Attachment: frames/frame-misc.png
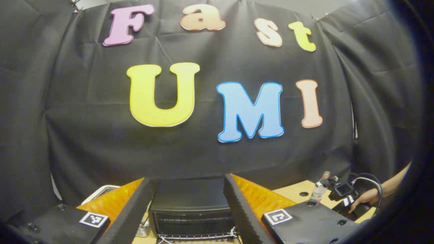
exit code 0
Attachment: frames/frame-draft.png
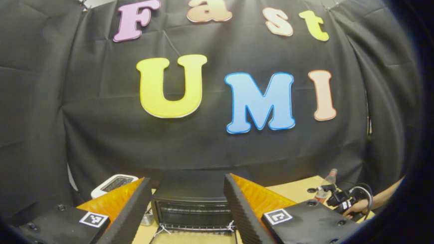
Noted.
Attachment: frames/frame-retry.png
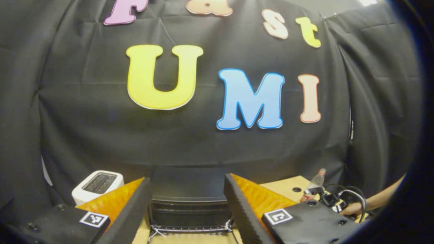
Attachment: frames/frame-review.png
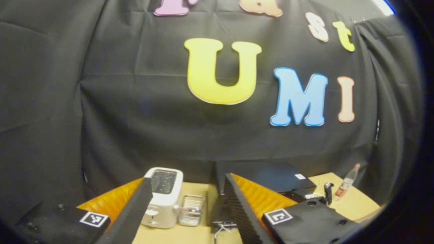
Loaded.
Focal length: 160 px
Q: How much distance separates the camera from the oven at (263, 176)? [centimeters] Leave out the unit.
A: 52.5
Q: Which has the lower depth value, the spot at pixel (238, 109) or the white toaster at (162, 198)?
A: white toaster at (162, 198)
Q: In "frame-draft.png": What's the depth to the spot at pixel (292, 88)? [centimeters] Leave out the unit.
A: 75.4
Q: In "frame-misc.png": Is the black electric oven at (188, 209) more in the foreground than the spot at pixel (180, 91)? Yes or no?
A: Yes
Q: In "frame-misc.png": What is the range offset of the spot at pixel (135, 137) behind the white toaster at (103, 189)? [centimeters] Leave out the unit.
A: 18.6
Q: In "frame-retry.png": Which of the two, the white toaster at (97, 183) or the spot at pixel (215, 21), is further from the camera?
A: spot at pixel (215, 21)
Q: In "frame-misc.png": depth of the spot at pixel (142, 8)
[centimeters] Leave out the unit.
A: 65.3
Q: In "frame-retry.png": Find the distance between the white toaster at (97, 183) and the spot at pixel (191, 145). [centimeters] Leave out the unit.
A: 44.0
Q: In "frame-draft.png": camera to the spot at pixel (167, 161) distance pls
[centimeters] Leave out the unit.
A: 74.0
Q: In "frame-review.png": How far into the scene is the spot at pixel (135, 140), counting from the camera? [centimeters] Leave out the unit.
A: 67.4
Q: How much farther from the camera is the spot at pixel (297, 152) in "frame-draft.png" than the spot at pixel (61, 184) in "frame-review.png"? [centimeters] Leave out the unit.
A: 39.2
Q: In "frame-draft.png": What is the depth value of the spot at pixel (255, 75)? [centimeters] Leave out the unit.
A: 74.3
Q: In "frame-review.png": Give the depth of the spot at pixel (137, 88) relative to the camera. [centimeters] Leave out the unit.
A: 62.3
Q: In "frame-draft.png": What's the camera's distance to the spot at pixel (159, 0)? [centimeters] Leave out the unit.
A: 65.6
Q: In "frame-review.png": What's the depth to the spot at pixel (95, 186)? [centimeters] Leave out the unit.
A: 69.3
